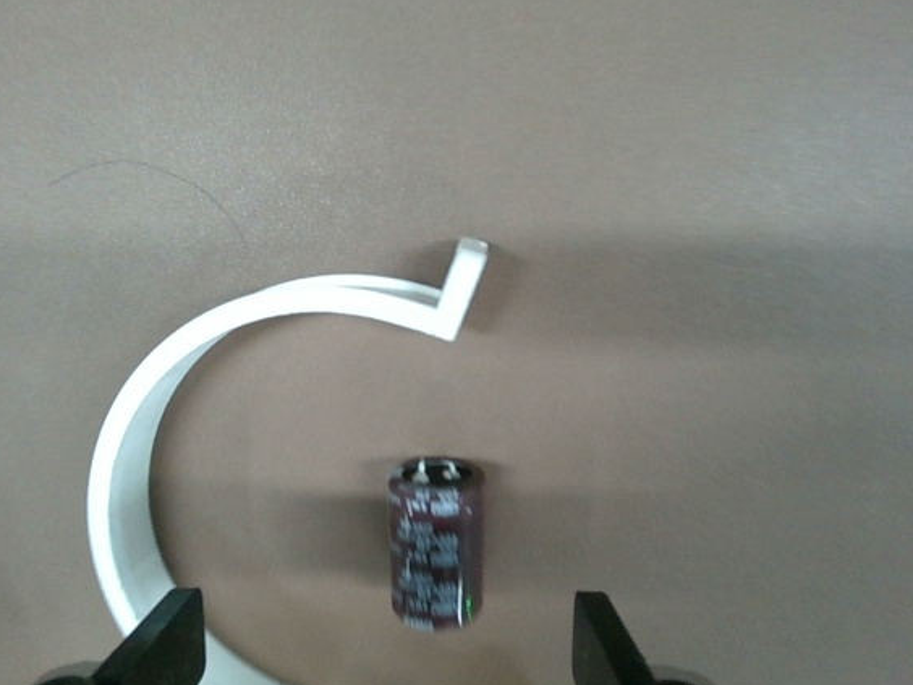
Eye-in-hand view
[request] After mirroring the image left-to-right, would the loose capacitor sit to the left or right of the white curved clip?
[reply] left
[request] Which of the white curved clip or the loose capacitor would come nearer the other if slid leftward in the camera's view?
[reply] the loose capacitor
